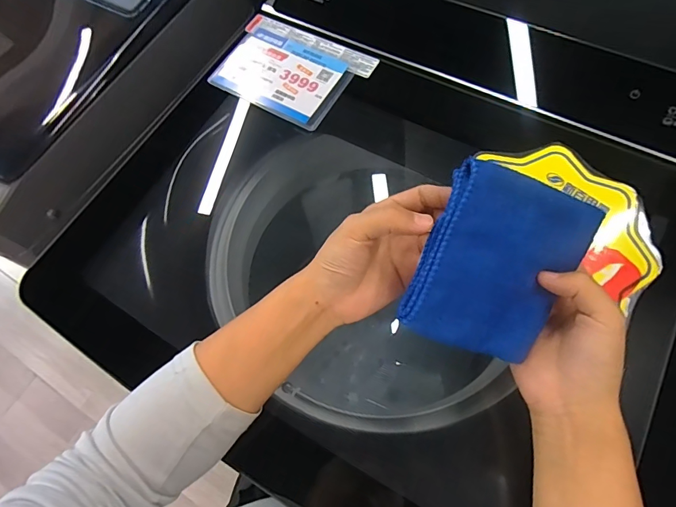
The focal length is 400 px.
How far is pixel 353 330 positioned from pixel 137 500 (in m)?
0.62

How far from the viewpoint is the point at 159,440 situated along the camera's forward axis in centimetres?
28.6

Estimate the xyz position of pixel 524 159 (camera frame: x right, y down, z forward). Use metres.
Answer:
(0.195, -0.098, 0.417)

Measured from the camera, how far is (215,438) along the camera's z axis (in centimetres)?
30.6

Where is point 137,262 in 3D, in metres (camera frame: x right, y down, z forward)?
(-0.235, 0.011, 0.467)

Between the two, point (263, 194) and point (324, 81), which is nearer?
point (324, 81)

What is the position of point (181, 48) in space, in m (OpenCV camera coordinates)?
(-0.248, -0.324, 0.630)

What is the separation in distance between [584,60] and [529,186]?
72.7 centimetres

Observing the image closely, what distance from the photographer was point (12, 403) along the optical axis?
139.9cm

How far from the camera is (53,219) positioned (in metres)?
0.55

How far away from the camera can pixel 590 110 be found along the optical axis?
31.88 inches

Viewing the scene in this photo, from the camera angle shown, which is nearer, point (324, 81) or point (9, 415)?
point (324, 81)

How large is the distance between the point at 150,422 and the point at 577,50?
951 millimetres

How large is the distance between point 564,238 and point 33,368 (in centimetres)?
180.7

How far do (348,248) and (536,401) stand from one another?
0.565 feet

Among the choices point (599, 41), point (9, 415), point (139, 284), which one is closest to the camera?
point (139, 284)

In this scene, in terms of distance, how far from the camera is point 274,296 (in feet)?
1.02

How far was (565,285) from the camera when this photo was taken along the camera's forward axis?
0.27 meters

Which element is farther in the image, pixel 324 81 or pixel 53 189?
pixel 53 189

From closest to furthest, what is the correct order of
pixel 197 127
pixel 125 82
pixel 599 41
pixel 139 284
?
pixel 139 284, pixel 197 127, pixel 125 82, pixel 599 41

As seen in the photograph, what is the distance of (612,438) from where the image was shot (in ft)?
0.83

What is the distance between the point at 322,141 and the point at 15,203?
41.5cm

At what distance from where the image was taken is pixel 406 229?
0.27m
